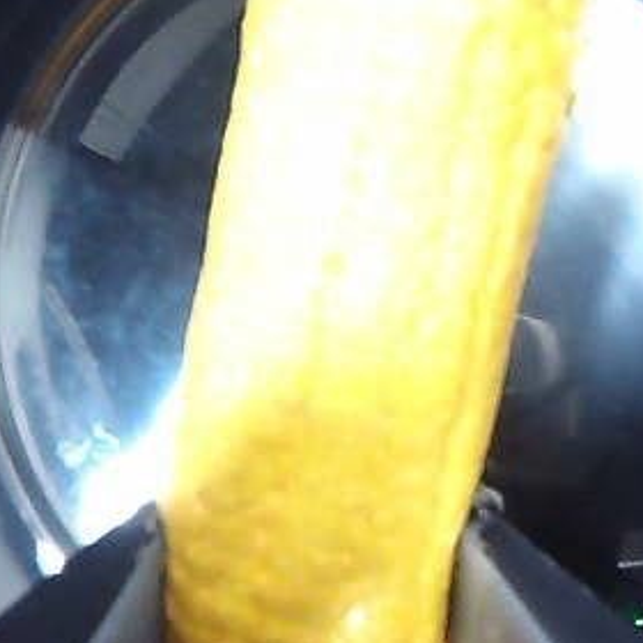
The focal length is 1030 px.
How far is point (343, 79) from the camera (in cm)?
10.7
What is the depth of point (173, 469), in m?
0.116
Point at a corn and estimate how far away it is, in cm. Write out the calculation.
Location: (370, 258)
Edges: (209, 221), (523, 277)
Span in pixels = sqrt((523 - 209)**2 + (277 - 221)**2) = 319 px
True span ~ 3.5 cm
Distance = focal length * true span / span in pixels = 1030 * 3.5 / 319 = 11.3 cm
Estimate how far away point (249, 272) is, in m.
0.110
